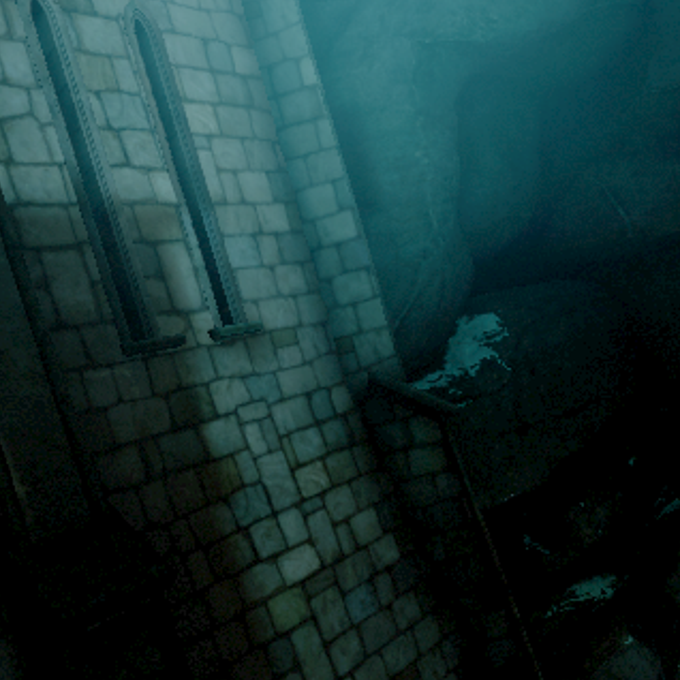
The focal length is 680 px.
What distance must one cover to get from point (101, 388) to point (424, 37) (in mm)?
5893

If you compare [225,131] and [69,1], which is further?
[225,131]

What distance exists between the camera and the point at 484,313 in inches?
448

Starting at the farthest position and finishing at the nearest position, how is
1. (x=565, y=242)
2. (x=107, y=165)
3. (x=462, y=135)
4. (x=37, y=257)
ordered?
(x=565, y=242) → (x=462, y=135) → (x=107, y=165) → (x=37, y=257)

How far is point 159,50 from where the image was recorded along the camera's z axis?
6.80 m

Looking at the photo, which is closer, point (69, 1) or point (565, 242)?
point (69, 1)

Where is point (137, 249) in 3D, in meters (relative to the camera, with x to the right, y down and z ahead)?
(-1.74, -0.74, 6.05)

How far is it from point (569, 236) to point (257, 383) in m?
8.55

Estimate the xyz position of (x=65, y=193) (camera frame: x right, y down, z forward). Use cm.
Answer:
(-221, -113, 572)

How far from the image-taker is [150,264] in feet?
20.0

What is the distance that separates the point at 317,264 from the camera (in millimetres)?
7523

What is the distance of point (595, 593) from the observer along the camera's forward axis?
1274cm

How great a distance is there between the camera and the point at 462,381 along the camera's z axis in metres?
10.9

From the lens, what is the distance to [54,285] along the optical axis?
544cm

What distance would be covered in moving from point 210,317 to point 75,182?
155cm

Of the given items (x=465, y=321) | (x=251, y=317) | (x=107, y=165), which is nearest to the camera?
(x=107, y=165)

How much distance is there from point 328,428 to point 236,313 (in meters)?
1.50

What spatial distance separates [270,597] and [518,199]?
723 cm

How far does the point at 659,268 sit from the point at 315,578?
955 cm

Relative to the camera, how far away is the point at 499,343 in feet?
36.4

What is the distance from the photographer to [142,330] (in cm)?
593

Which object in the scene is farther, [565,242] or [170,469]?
[565,242]

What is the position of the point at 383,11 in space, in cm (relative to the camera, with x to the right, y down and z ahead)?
(52, -375, 858)
